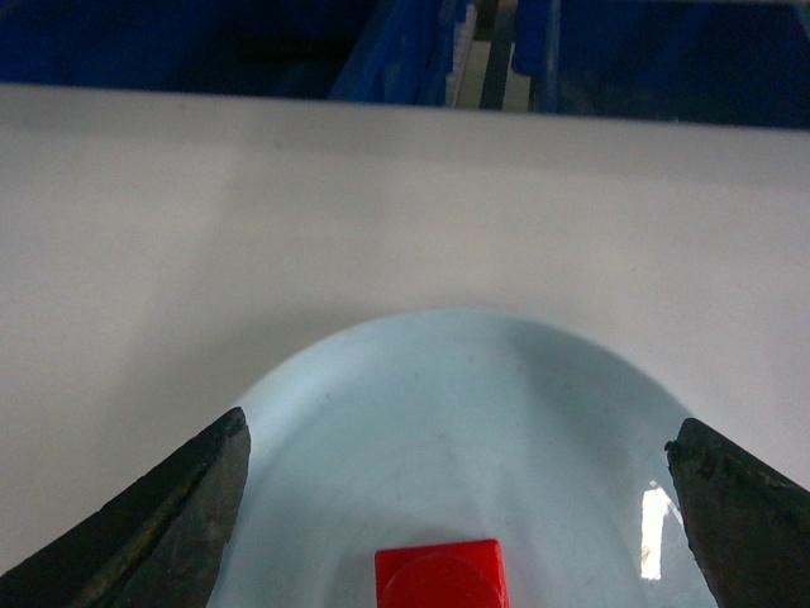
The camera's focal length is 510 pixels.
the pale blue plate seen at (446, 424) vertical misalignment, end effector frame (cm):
down 5.0
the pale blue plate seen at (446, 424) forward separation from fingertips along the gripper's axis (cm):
5.5
